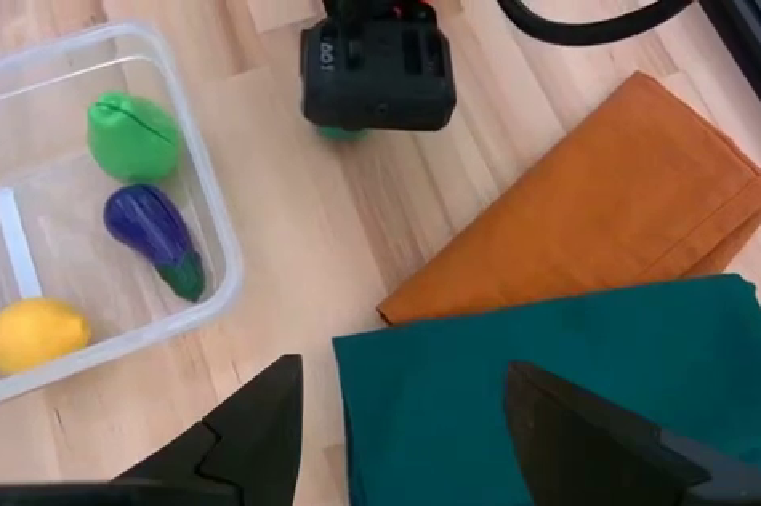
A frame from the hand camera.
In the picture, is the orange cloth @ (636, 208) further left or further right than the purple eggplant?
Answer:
right
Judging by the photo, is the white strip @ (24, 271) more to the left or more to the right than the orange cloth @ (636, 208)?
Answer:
left
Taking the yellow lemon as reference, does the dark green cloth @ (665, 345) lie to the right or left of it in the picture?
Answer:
right
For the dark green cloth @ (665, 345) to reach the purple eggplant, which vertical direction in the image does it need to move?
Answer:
up
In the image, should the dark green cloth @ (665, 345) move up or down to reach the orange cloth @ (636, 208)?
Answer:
up
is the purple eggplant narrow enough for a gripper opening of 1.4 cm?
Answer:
no
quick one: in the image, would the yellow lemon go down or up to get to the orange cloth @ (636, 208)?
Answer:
up
